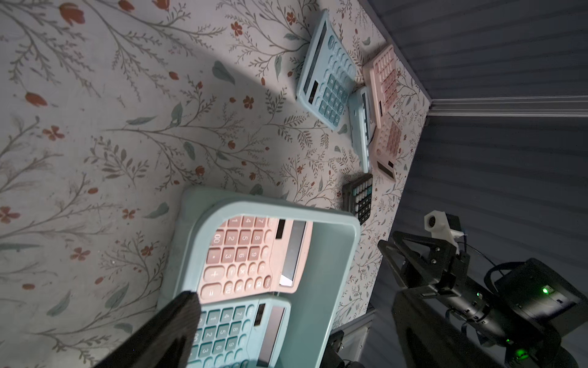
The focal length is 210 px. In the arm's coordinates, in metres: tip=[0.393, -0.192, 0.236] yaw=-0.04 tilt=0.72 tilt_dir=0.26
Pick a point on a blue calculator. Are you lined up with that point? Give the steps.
Blue calculator: at (362, 114)
Spot straight below the gripper: (179, 188)
Error right in the picture ≈ 0.259 m
Error up in the picture ≈ 0.085 m
Picture right, in the arm's axes = (cos(yaw), sin(yaw)) = (cos(-0.04), sin(-0.04)) = (0.999, -0.040)
Picture up, in the arm's axes = (-sin(yaw), cos(yaw)) = (0.040, 0.999)
Move = error right × picture right + error up × picture up = 0.259 × (0.999, -0.040) + 0.085 × (0.040, 0.999) = (0.262, 0.075) m
Target = tip + move = (0.393, -0.192) + (0.262, 0.075) = (0.655, -0.117) m
Distance to move = √(0.262² + 0.075²) = 0.273 m
Lined up (within 0.02 m)? 0.273 ≥ 0.02, so no
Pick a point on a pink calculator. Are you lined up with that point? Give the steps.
Pink calculator: at (378, 69)
Spot straight below the gripper: (179, 188)
Error right in the picture ≈ 0.376 m
Error up in the picture ≈ 0.168 m
Picture right, in the arm's axes = (cos(yaw), sin(yaw)) = (cos(-0.04), sin(-0.04)) = (0.999, -0.040)
Picture up, in the arm's axes = (-sin(yaw), cos(yaw)) = (0.040, 0.999)
Move = error right × picture right + error up × picture up = 0.376 × (0.999, -0.040) + 0.168 × (0.040, 0.999) = (0.382, 0.153) m
Target = tip + move = (0.393, -0.192) + (0.382, 0.153) = (0.775, -0.039) m
Distance to move = √(0.382² + 0.153²) = 0.412 m
Lined up (within 0.02 m)? 0.412 ≥ 0.02, so no
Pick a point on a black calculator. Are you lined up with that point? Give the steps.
Black calculator: at (358, 189)
Spot straight below the gripper: (179, 188)
Error right in the picture ≈ 0.356 m
Error up in the picture ≈ -0.066 m
Picture right, in the arm's axes = (cos(yaw), sin(yaw)) = (cos(-0.04), sin(-0.04)) = (0.999, -0.040)
Picture up, in the arm's axes = (-sin(yaw), cos(yaw)) = (0.040, 0.999)
Move = error right × picture right + error up × picture up = 0.356 × (0.999, -0.040) + (-0.066) × (0.040, 0.999) = (0.353, -0.080) m
Target = tip + move = (0.393, -0.192) + (0.353, -0.080) = (0.746, -0.272) m
Distance to move = √(0.353² + (-0.080)²) = 0.362 m
Lined up (within 0.02 m)? 0.362 ≥ 0.02, so no
